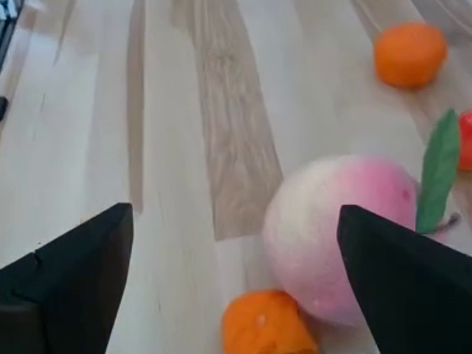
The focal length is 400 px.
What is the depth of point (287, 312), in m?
0.173
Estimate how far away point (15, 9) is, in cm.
42.7
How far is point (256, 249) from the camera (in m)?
0.223
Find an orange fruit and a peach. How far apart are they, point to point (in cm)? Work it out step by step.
Orange fruit: at (410, 46), depth ≈ 24.9 cm
Peach: at (366, 181), depth ≈ 16.2 cm
Gap across the image ≈ 10.2 cm
Depth gap = 24.9 - 16.2 = 8.7 cm
Total distance = sqrt(gap across the image^2 + depth gap^2) = sqrt(10.2^2 + 8.7^2) = 13.4 cm
